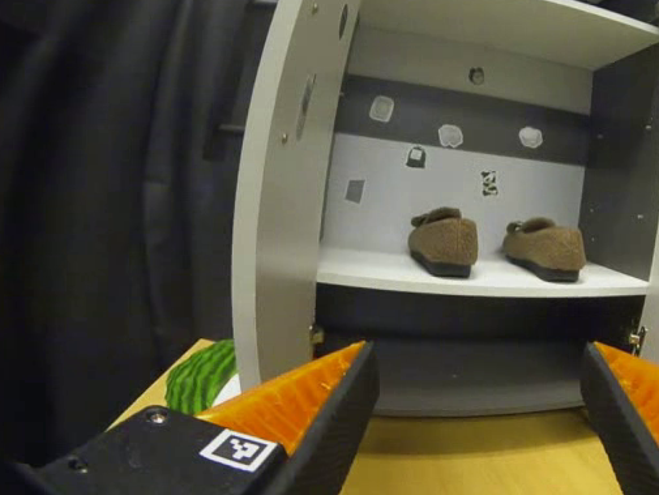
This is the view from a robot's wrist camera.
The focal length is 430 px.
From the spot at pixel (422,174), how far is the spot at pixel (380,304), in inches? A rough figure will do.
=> 11
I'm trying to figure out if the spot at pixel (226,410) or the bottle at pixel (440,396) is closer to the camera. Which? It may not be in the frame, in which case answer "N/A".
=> N/A
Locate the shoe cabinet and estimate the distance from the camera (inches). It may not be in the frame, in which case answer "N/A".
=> (484,82), 26 in
